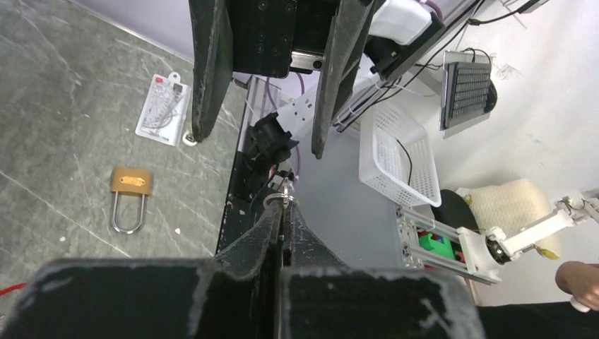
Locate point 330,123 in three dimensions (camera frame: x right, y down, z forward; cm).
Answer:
(1.6, -2.4, 14.9)

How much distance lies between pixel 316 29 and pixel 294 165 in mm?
577

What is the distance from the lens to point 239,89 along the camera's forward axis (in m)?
0.796

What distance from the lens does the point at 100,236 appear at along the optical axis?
46.1 centimetres

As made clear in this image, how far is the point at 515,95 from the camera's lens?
115.4 cm

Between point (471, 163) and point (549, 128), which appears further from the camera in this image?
point (471, 163)

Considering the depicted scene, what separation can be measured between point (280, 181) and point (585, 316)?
0.819m

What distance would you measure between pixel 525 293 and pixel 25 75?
2165 mm

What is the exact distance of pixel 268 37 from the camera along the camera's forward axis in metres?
0.187

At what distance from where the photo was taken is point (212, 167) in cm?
63.3

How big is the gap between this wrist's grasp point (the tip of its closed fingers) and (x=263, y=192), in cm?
51.7

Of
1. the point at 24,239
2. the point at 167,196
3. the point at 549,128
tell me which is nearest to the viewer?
the point at 24,239

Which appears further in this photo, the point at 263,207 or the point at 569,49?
the point at 569,49

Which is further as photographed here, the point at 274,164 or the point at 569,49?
the point at 569,49

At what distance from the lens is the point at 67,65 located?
1.869 ft

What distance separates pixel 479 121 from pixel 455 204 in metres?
0.740

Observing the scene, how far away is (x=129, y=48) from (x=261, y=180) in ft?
1.353

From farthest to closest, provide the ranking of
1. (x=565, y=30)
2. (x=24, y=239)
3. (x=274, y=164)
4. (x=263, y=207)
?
(x=565, y=30), (x=263, y=207), (x=274, y=164), (x=24, y=239)

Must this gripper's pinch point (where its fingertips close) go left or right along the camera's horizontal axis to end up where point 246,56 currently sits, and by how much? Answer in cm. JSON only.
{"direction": "left", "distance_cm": 2.7}

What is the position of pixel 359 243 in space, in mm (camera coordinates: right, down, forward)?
(150, 178, 755)

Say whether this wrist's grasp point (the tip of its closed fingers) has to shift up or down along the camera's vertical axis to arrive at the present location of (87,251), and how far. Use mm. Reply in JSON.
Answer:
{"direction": "down", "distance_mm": 101}

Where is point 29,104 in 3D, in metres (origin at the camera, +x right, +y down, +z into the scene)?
(-0.445, -0.111, 0.498)

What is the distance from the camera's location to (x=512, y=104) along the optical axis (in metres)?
1.193

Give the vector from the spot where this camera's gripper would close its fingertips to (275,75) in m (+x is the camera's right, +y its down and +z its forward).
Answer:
(-0.010, -0.081, 0.055)

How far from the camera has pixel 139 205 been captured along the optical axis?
0.515 m

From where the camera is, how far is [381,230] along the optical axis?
82.8 centimetres

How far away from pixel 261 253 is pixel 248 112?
718 mm
